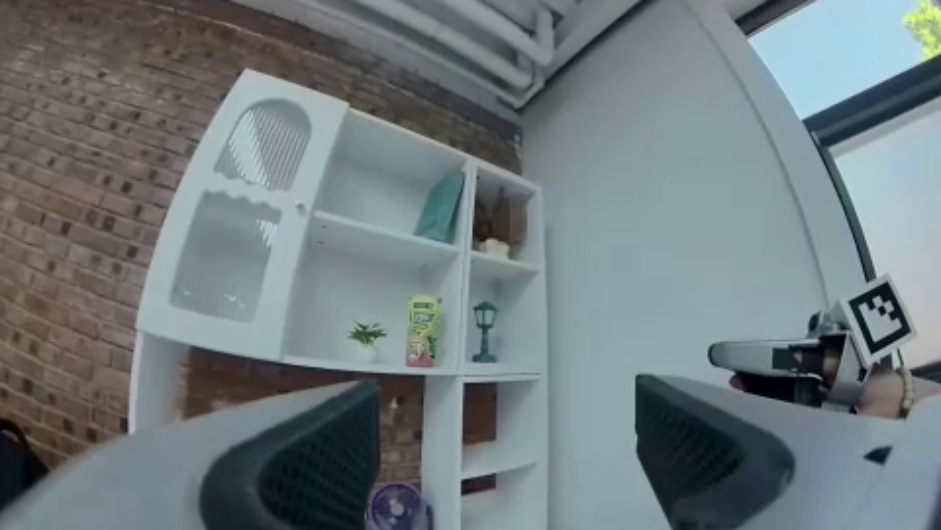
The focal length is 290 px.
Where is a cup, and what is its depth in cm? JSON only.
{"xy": [424, 332], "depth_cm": 68.3}
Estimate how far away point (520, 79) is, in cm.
133.1
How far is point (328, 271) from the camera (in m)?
0.78
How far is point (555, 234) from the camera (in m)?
1.26
